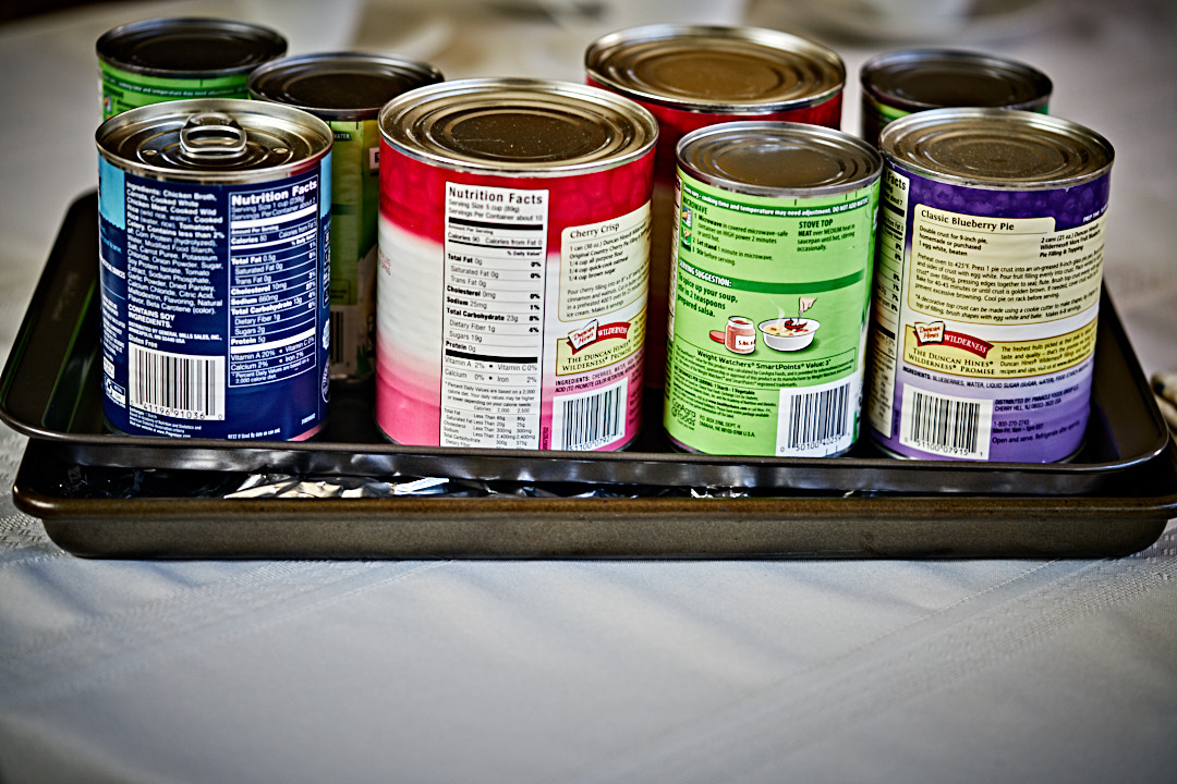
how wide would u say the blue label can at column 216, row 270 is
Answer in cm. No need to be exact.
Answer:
roughly 7 cm
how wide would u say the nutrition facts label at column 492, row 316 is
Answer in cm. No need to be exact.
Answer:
roughly 3 cm
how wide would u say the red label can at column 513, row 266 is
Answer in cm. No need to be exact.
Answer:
roughly 9 cm
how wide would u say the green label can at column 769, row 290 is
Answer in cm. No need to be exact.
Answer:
roughly 6 cm
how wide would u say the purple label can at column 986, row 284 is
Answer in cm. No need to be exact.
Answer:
roughly 7 cm
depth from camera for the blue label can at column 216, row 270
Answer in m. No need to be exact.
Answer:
roughly 0.64 m
